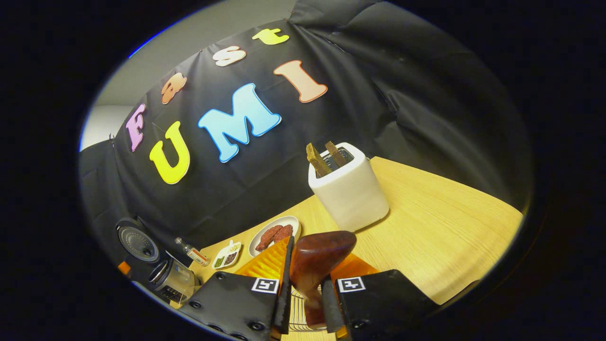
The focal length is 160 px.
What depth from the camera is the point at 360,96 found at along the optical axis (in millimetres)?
627

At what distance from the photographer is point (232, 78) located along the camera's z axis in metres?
0.586

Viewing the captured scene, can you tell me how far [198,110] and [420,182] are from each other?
3.250 feet

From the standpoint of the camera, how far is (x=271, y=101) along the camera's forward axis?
0.631 m

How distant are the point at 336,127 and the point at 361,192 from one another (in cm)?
53.2

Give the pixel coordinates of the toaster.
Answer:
(351, 192)

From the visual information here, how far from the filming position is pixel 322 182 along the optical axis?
26.5cm

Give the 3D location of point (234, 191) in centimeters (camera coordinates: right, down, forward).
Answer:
(-34.7, 9.5, 68.0)

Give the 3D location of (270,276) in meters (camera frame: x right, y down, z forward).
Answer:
(-0.021, 0.070, 0.070)

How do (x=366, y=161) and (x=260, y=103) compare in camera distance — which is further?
(x=260, y=103)

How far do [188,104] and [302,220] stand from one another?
88.8 cm

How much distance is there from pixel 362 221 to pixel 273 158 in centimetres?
51.1

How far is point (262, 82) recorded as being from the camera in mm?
611

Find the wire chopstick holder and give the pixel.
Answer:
(298,319)

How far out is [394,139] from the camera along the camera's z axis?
0.656 metres

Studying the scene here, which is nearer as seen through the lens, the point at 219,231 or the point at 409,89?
the point at 409,89

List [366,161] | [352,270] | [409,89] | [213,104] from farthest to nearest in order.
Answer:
[213,104]
[409,89]
[366,161]
[352,270]

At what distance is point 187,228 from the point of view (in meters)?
0.645

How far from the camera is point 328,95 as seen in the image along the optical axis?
0.661 m

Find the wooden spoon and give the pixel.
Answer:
(319, 258)
